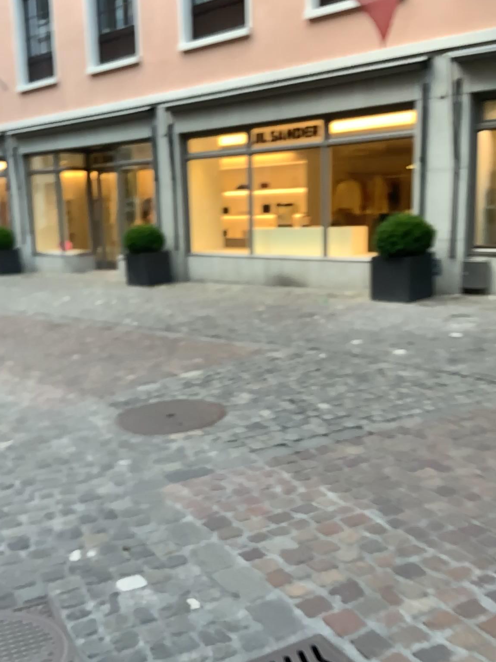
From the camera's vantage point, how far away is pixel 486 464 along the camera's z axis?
3352 millimetres

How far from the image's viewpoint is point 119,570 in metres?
2.51

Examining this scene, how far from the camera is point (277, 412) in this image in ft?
14.5

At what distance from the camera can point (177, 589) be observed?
238 centimetres

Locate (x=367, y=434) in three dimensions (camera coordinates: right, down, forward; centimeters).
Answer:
(67, 59, 388)

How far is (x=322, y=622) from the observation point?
2.17m

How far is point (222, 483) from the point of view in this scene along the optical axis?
3.30 m

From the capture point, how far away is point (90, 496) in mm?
3202

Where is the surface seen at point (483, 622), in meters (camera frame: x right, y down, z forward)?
(0.72, 0.89, 2.09)

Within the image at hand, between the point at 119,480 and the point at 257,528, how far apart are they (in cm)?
90

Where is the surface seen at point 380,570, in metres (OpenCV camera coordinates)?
(0.47, 0.85, 2.44)

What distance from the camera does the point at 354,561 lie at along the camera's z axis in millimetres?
2513

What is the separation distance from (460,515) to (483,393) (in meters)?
1.91

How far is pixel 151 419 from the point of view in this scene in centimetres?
441
